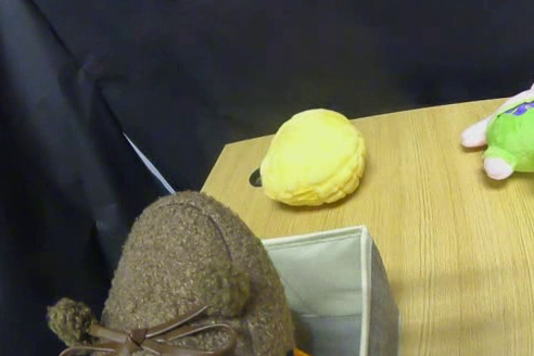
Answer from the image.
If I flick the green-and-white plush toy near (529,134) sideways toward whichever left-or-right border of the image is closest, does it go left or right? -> right
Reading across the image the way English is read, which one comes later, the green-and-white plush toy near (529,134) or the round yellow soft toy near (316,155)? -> the green-and-white plush toy
